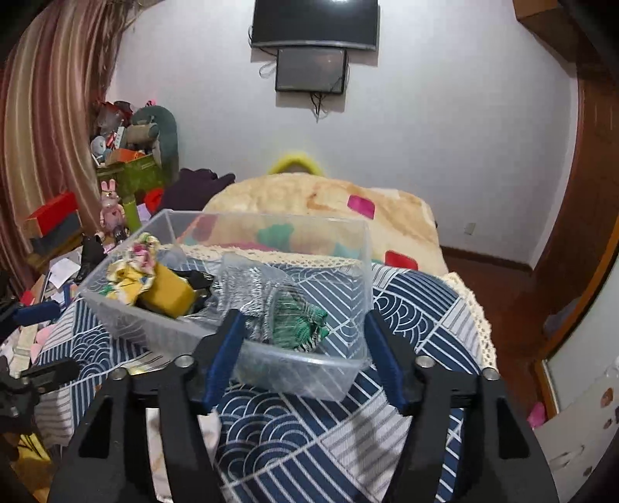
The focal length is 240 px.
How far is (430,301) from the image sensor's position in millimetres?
217

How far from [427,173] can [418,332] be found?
4.762 feet

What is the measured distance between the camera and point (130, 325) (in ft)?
0.53

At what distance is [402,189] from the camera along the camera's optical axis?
55.66 inches

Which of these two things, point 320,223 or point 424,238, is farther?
point 424,238

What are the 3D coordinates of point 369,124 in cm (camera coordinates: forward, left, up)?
(123.0, -39.5, 79.0)

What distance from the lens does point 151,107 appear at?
1.24m

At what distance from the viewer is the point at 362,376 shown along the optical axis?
17.3 cm

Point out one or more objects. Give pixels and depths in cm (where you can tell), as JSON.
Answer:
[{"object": "green-and-white scrunchie", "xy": [298, 325], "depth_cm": 17.2}, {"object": "wall-mounted screens", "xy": [313, 47]}]

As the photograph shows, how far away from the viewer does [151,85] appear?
1196 mm

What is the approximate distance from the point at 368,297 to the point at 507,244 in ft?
6.79

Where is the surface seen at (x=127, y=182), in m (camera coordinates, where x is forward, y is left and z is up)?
(1.164, 1.115, 0.475)

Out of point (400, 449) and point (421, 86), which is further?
point (421, 86)

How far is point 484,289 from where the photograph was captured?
4.391ft

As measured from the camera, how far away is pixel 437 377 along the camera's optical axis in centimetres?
6.2

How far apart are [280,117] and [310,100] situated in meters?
0.21

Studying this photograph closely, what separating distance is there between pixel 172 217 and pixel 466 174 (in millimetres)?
1657

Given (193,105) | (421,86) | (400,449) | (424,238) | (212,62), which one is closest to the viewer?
(400,449)
